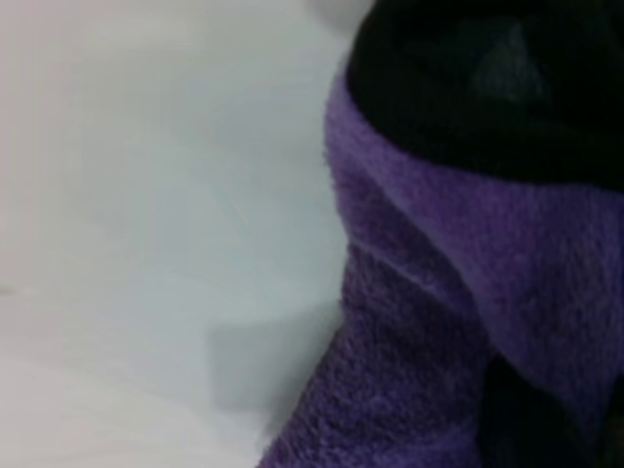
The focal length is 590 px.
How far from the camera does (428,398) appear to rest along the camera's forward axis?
4.44 inches

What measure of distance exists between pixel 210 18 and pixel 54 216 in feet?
0.17

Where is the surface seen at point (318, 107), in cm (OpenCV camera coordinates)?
(0.2, -2.5, 11.1)

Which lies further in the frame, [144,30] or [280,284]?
[280,284]

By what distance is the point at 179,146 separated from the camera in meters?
0.11

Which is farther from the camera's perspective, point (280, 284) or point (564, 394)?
point (280, 284)

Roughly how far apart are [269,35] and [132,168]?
37 mm

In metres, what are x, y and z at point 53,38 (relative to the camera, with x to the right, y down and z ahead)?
(-0.047, -0.037, 0.111)

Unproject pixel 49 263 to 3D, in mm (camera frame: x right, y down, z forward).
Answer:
(-55, 5, 128)

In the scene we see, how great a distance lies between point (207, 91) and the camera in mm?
110

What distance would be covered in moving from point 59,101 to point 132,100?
0.045ft

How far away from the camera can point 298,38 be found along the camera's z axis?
10.6cm

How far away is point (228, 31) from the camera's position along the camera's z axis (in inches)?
4.19

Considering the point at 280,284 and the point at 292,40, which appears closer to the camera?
the point at 292,40

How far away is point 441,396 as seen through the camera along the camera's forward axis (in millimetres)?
113

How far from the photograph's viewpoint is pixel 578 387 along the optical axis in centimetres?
10.1

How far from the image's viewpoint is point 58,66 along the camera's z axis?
0.362ft

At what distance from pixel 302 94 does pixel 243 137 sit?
0.01 meters

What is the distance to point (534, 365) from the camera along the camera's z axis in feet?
0.34
